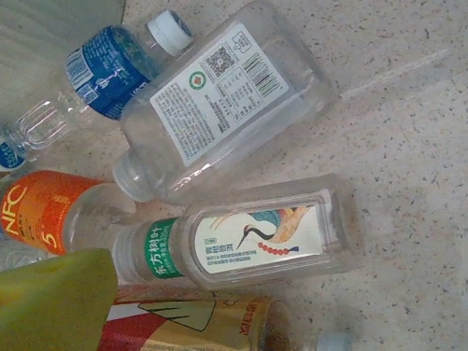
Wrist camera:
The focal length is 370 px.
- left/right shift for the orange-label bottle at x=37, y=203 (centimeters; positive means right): -17.5
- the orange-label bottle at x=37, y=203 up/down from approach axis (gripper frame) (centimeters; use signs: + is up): -8.3
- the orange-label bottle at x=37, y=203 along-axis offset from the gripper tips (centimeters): 13.2
